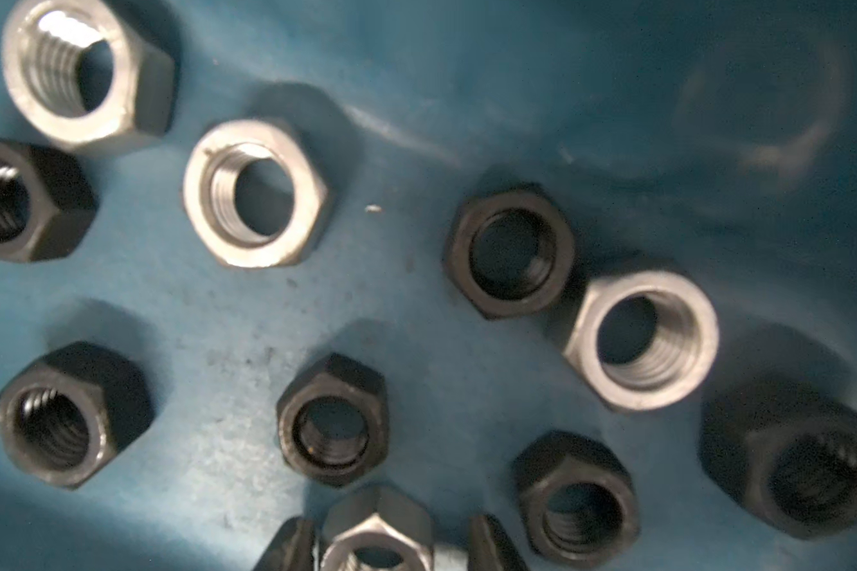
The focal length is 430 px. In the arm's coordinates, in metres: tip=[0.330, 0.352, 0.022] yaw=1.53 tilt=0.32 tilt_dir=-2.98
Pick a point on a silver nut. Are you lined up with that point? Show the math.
Silver nut: pixel (377, 566)
Where the gripper would land: (393, 541)
Offset right in the image: about -0.004 m
Offset up in the image: about -0.007 m
Image right, in the arm's axes = (cos(yaw), sin(yaw)) = (cos(1.53), sin(1.53)) = (0.041, 0.999)
Image up, in the arm's axes = (-sin(yaw), cos(yaw)) = (-0.999, 0.041)
Move = offset right * image right + offset up * image up = -0.004 * (0.041, 0.999) + (-0.007) * (-0.999, 0.041) = (0.007, -0.004) m
Goal = tip + move = (0.330, 0.352) + (0.007, -0.004) = (0.337, 0.348) m
Distance to move = sqrt(0.007^2 + (-0.004)^2) = 0.008 m
Lined up (within 0.02 m)? 0.008 < 0.02, so yes
